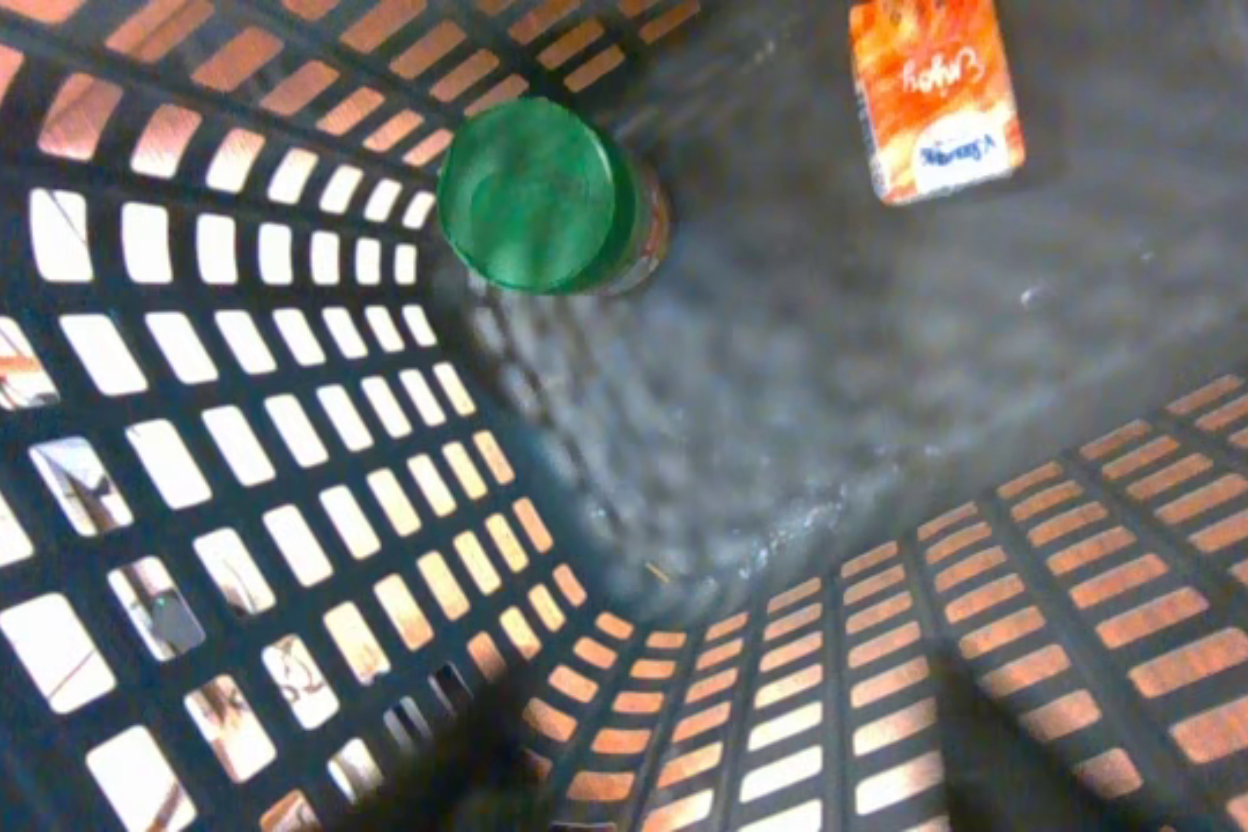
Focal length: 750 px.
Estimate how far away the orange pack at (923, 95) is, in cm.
29.7
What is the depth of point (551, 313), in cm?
35.6
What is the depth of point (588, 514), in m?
0.368
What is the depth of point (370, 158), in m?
0.295
